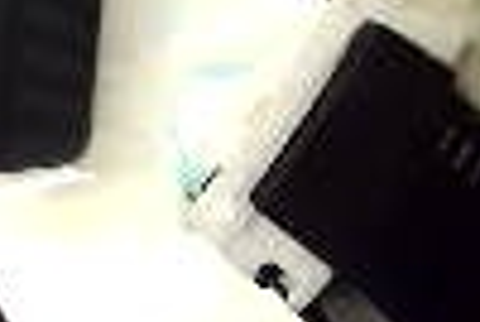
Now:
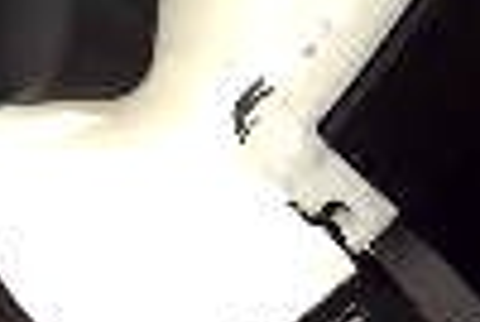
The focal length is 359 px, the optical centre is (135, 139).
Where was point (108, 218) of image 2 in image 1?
[66, 259]
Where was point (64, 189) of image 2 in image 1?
[38, 235]
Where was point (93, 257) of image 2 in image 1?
[58, 289]
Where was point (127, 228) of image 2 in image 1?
[79, 267]
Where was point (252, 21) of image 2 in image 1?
[158, 102]
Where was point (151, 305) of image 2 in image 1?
out of view
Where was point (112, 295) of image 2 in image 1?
[72, 321]
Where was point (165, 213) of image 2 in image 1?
[104, 256]
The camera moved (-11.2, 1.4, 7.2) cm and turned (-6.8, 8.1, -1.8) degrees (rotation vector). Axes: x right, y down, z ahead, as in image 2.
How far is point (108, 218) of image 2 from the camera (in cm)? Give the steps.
In image 1: (66, 259)
Lens distortion: small
Corrected for the turn = (66, 259) rotated by (6.8, -8.1, 1.8) degrees = (11, 214)
Parallax in x = 11 - 108 = -97 px
Pixels from centre = 11 - 135 = -124 px
Depth = (focal length · move right - pixels from centre · move ahead) / parallax = (359 · (-11.2) - (-124) · 7.2) / (-97) = (-4020.8 - (-892.8)) / (-97) = -3128 / (-97) = 32.2 cm
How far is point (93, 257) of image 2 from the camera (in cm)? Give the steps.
In image 1: (58, 289)
Lens distortion: too large to triangulate
Estimated depth ≈ 32.6 cm
